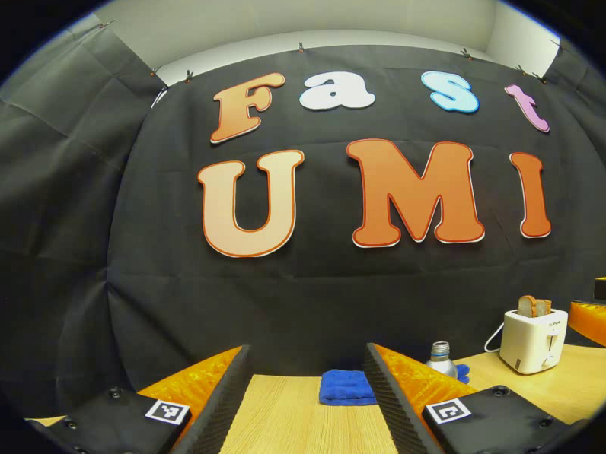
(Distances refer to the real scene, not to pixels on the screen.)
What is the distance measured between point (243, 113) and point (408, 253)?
0.727 meters

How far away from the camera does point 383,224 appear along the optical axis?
0.590m

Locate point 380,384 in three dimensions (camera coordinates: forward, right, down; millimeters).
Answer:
(98, 41, 93)

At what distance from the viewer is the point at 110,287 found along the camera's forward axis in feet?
1.896

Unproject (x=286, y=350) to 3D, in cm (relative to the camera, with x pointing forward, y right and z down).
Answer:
(58.3, -4.5, 37.9)

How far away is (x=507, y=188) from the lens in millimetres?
512

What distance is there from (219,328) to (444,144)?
0.894m

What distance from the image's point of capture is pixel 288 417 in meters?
0.347

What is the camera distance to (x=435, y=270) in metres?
0.540

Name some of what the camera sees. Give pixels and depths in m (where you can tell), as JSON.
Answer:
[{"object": "white toaster", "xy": [533, 338]}, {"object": "folded blue cloth", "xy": [346, 387], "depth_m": 0.442}, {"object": "water bottle", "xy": [441, 357]}, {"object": "wooden table", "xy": [288, 424], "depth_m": 0.315}]

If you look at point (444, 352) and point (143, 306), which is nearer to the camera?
point (444, 352)

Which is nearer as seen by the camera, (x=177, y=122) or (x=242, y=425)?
(x=242, y=425)

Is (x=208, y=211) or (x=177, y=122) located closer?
(x=208, y=211)

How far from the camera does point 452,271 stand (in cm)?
52.4

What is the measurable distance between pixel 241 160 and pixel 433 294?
27.16 inches

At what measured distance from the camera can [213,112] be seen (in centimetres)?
77.9

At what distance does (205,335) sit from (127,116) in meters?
0.989

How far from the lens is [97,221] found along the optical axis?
1.865 feet
